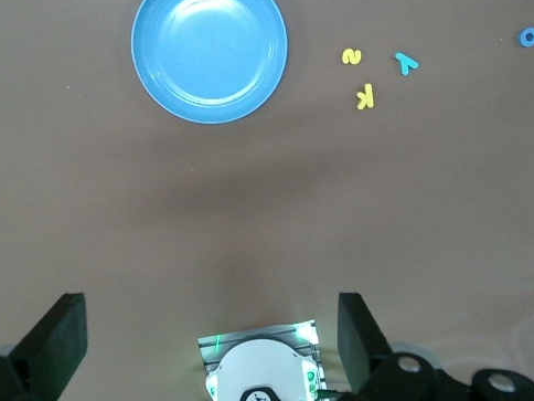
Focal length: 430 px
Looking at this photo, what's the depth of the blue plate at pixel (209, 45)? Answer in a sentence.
The range from the camera to the blue plate at pixel (209, 45) is 560 mm.
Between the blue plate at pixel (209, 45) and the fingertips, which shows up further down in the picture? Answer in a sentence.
The fingertips are further down in the picture.
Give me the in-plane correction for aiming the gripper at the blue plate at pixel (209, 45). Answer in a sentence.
To face the blue plate at pixel (209, 45) head-on, the hand should translate 32 mm to the left and 151 mm up.
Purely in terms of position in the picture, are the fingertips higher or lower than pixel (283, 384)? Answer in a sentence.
In the picture, the fingertips appear higher than pixel (283, 384).
